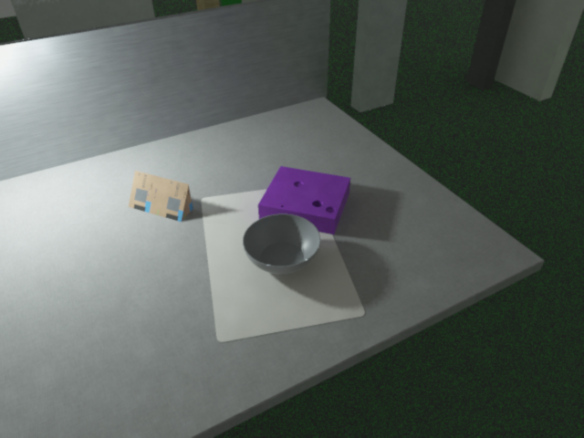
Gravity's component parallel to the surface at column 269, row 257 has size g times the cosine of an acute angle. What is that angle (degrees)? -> 90°
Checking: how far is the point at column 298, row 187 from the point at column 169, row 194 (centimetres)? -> 29.2 cm
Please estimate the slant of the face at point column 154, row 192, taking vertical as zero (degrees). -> 36°
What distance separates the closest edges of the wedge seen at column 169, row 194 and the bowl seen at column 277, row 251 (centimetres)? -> 18.4 cm
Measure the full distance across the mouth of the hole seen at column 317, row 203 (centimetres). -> 2.4 cm
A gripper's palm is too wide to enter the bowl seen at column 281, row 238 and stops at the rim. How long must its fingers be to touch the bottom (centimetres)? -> 5.0 cm
